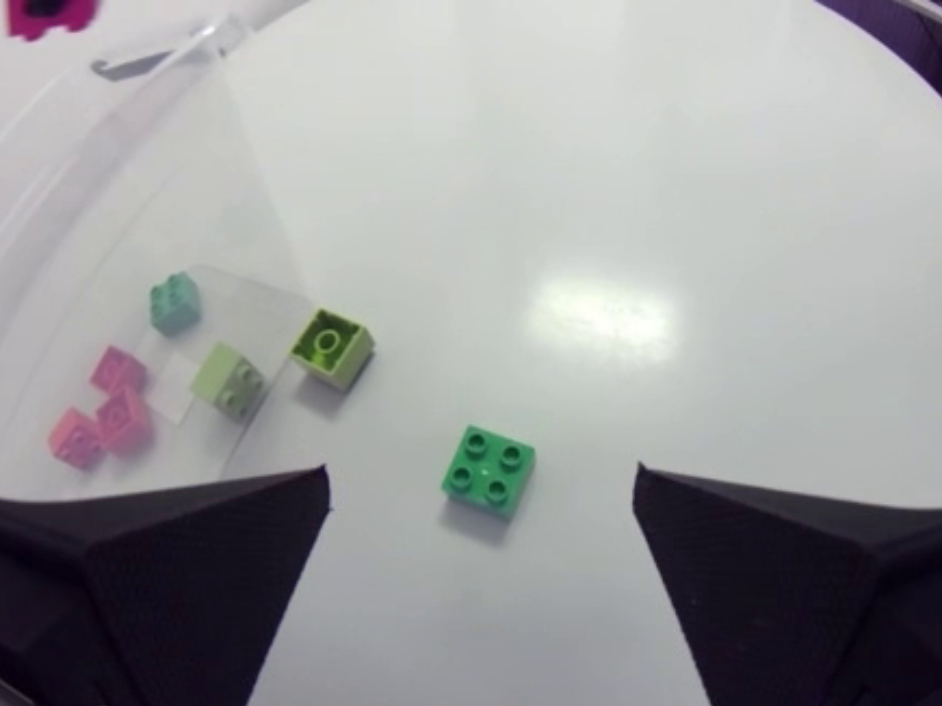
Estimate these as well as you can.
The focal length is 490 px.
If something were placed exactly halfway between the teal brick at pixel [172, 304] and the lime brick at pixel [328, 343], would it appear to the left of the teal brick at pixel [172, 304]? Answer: no
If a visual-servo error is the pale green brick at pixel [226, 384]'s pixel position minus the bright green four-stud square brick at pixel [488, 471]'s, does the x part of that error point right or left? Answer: left
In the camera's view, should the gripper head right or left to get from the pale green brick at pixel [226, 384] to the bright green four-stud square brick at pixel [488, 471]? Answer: right
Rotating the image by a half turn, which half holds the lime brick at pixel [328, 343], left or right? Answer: right
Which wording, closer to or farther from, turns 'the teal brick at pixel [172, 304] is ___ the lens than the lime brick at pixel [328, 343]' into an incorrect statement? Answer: farther from
